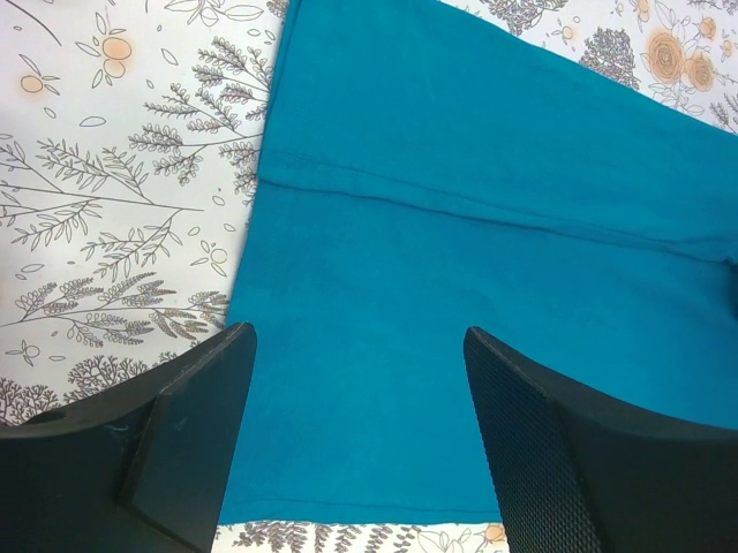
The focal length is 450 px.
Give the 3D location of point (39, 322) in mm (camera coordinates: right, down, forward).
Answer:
(-152, 20, 213)

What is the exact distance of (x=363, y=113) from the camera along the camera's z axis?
265 mm

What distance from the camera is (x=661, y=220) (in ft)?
1.131

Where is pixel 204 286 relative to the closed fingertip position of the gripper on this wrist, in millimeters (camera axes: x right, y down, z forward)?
(-80, -15, 88)

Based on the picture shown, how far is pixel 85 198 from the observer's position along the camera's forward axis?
218mm

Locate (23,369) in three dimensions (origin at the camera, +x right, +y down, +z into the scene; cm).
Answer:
(-15.9, 4.2, 21.1)

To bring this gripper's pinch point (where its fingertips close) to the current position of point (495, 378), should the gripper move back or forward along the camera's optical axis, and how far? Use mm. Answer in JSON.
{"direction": "back", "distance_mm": 35}

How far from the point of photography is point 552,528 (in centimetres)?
8.1

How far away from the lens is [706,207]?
360 mm

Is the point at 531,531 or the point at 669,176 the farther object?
the point at 669,176

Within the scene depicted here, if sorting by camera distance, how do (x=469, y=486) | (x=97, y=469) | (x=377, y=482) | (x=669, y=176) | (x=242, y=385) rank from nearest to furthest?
(x=97, y=469), (x=242, y=385), (x=377, y=482), (x=469, y=486), (x=669, y=176)

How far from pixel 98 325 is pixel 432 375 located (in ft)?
0.621

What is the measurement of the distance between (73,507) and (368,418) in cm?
22.0

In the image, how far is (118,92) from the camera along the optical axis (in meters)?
0.222

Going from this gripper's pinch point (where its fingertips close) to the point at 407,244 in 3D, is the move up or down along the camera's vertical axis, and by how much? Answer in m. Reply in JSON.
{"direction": "up", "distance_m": 0.040}

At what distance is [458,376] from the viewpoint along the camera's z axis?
29.0 cm

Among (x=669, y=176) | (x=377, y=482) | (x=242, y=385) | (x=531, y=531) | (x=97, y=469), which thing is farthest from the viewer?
(x=669, y=176)

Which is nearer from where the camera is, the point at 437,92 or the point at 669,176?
the point at 437,92

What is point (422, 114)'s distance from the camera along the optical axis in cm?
27.7

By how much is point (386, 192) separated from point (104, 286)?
16.0cm

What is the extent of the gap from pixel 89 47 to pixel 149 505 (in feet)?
0.748

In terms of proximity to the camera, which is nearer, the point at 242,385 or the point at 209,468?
the point at 209,468

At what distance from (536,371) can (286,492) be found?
0.198 meters

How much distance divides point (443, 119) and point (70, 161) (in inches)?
8.17

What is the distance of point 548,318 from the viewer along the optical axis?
313mm

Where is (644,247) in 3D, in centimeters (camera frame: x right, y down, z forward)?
(21.6, -2.6, 34.1)

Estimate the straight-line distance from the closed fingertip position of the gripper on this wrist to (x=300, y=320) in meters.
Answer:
0.110
